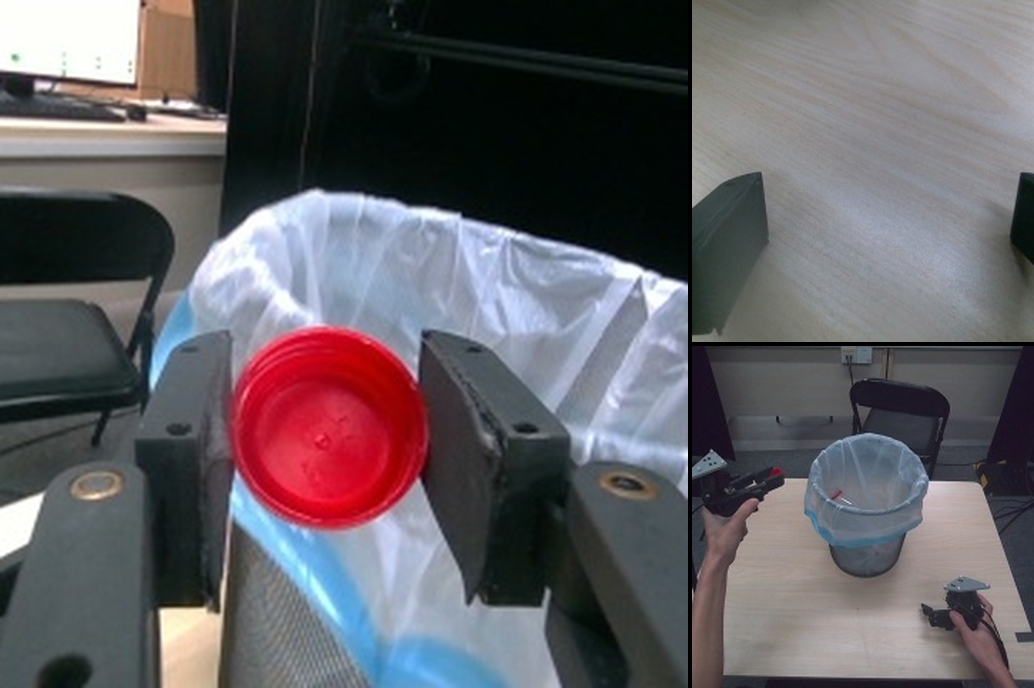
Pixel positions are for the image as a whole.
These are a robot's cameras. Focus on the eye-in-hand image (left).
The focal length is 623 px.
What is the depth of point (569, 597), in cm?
7.1
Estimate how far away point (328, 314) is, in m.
0.348
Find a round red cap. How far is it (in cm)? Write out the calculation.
Position in the image: (325, 428)
Endpoints: (331, 328), (331, 529)
Apparent size = 529 - 328 = 201 px
Actual size ≈ 3.2 cm
Distance from the camera = focal length * actual size / apparent size = 623 * 3.2 / 201 = 9.9 cm
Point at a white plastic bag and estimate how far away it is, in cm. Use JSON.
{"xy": [581, 328], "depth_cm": 33.2}
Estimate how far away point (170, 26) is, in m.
2.101
